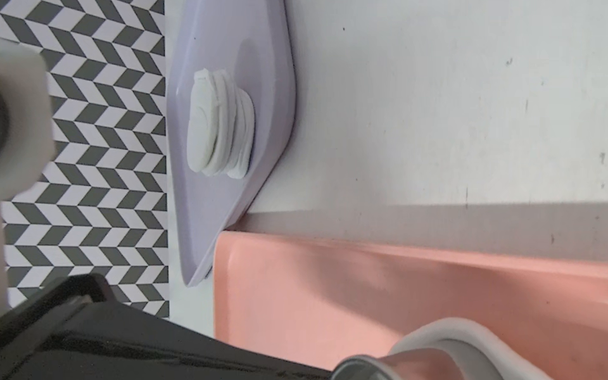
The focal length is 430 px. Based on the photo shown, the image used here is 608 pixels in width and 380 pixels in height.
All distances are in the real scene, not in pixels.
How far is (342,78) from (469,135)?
0.285ft

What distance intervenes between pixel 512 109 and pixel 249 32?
0.749 ft

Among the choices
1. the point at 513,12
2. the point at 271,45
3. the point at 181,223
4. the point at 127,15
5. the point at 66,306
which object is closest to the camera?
the point at 513,12

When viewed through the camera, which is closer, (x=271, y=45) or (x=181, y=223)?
(x=271, y=45)

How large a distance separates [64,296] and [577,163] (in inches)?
6.92

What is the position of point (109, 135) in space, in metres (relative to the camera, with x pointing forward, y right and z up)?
(0.706, -0.249, 0.060)

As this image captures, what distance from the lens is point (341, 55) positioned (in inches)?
7.98

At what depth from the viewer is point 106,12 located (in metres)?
0.705

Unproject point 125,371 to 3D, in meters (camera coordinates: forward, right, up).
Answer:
(0.128, -0.047, -0.047)

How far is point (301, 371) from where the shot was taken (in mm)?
138

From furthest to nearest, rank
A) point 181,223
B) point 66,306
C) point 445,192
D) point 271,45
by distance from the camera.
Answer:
point 181,223 → point 271,45 → point 66,306 → point 445,192

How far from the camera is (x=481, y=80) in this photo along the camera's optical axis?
124 millimetres

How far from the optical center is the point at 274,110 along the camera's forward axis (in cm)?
25.2

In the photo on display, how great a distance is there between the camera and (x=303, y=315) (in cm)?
22.5

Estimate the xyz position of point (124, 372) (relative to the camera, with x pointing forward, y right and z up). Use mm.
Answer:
(128, -47, -47)

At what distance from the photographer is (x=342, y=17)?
0.203m

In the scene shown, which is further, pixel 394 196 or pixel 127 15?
pixel 127 15

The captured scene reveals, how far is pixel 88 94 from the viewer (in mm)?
698

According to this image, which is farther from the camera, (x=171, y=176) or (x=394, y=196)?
(x=171, y=176)

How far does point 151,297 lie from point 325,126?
1.948ft

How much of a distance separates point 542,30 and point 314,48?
137mm

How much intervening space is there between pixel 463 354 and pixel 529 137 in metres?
0.059

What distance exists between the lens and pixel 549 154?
99 mm
